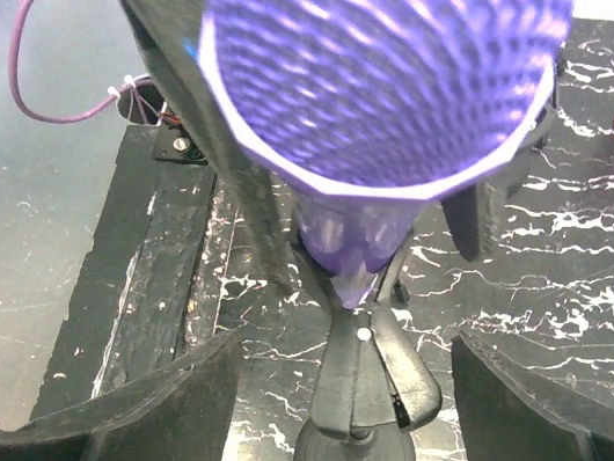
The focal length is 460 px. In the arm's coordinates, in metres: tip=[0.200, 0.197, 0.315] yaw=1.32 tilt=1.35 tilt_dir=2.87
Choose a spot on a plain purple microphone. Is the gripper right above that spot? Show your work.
Plain purple microphone: pixel (380, 104)
Where the gripper would land: (328, 457)
Error right in the picture ≈ -0.001 m
Error up in the picture ≈ -0.008 m (measured parallel to the ground, though from here the point appears above the landing spot)
Picture right, in the arm's axes = (cos(yaw), sin(yaw)) = (cos(1.32), sin(1.32)) = (0.248, 0.969)
Picture up, in the arm's axes = (-sin(yaw), cos(yaw)) = (-0.969, 0.248)
Move = error right * picture right + error up * picture up = -0.001 * (0.248, 0.969) + (-0.008) * (-0.969, 0.248) = (0.008, -0.003) m
Goal = tip + move = (0.200, 0.197) + (0.008, -0.003) = (0.208, 0.194) m
Distance to move = sqrt(0.008^2 + (-0.003)^2) = 0.009 m
Lined up (within 0.02 m)? 0.009 < 0.02, so yes
